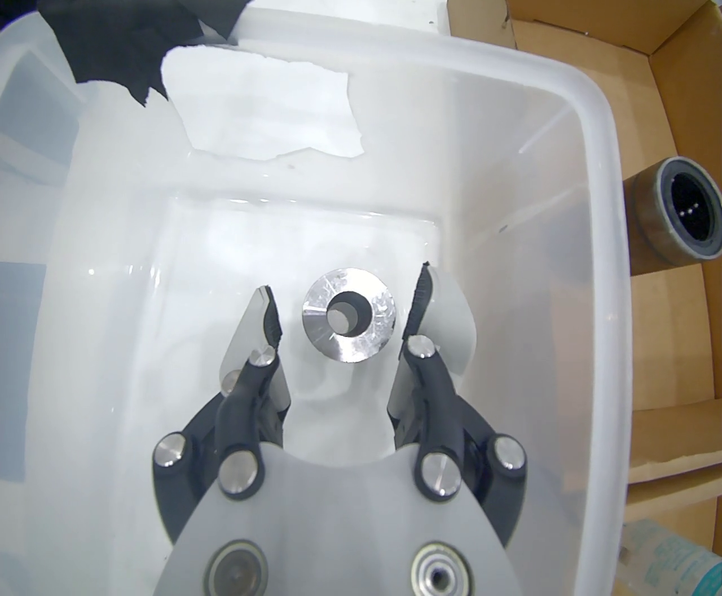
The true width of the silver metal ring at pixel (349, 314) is 1.5 inches.
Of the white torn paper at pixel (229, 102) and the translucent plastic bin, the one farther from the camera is the translucent plastic bin.
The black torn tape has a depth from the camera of 3.0 inches.
